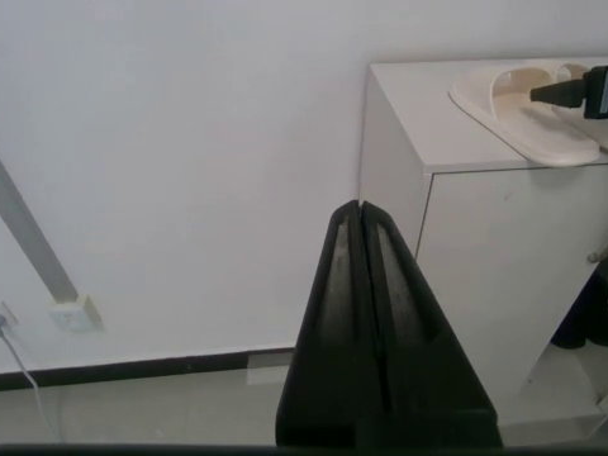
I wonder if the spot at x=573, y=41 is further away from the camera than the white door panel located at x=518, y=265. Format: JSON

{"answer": true}

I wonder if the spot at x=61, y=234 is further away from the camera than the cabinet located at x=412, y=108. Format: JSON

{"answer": true}

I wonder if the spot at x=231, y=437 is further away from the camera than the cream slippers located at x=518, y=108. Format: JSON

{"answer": true}

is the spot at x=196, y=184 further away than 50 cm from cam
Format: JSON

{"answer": true}

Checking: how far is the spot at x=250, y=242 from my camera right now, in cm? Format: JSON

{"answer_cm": 76.4}

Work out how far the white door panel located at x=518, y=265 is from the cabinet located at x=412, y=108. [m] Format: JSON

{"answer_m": 0.219}

